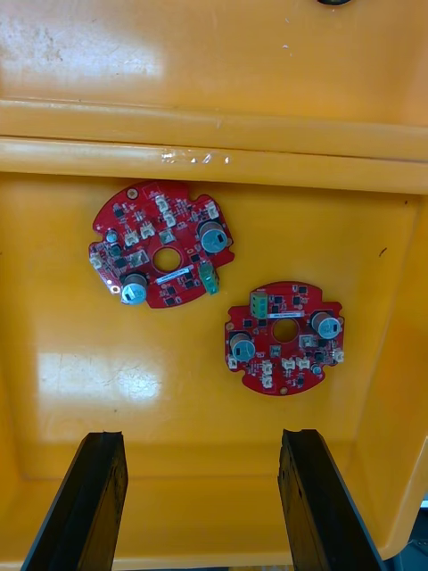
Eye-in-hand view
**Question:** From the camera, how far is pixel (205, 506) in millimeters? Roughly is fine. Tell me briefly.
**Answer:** Looks like 301 millimeters.

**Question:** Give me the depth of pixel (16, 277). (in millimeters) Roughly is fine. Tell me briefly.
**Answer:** 243 millimeters, roughly.

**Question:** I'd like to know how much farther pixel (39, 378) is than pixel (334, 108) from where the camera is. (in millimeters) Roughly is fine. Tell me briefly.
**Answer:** Pixel (39, 378) is 57 millimeters farther back.

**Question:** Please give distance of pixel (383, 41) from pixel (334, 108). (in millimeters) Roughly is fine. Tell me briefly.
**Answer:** Somewhere around 44 millimeters.

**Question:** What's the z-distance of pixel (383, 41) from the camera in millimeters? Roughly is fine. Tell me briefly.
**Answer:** Roughly 206 millimeters.

